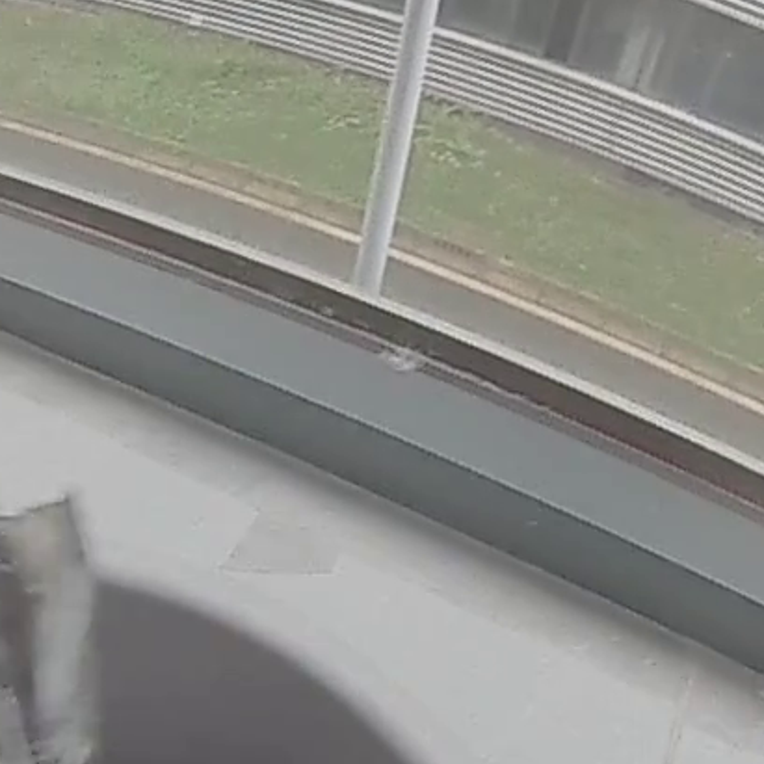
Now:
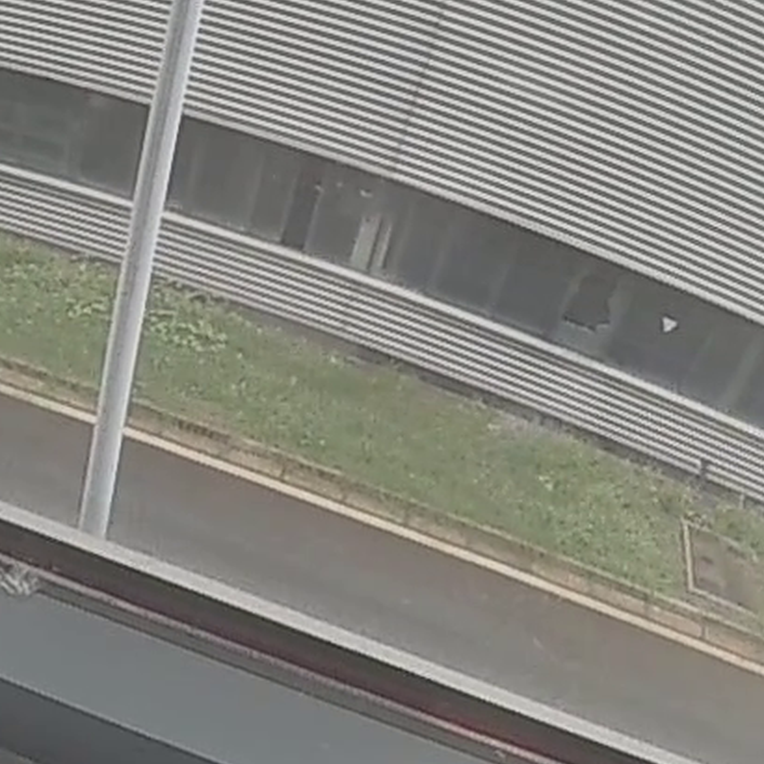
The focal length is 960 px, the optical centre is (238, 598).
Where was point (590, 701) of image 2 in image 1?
out of view
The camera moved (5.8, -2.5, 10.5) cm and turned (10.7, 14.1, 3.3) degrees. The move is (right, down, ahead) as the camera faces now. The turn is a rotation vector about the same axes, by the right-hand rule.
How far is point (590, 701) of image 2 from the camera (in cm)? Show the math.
In image 1: out of view, so can't triangulate
Estimated depth ≈ 43.3 cm
